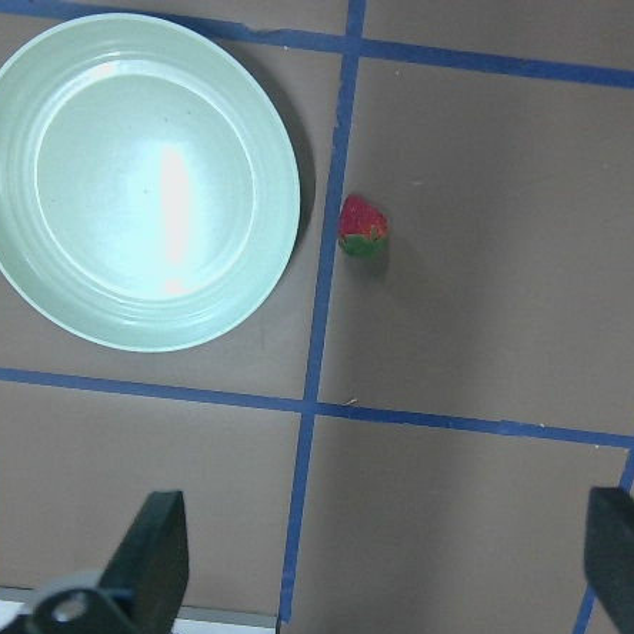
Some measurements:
(1) If the end effector wanted to touch the plate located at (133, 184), how should it shift along each of its own axes? [millimetres] Positive means right and down and forward.
Solution: [-144, -80, 272]
(2) If I'm the end effector, what's the offset to the strawberry from my fingertips? [millimetres] Count right and down and forward as positive.
Solution: [-3, -58, 257]
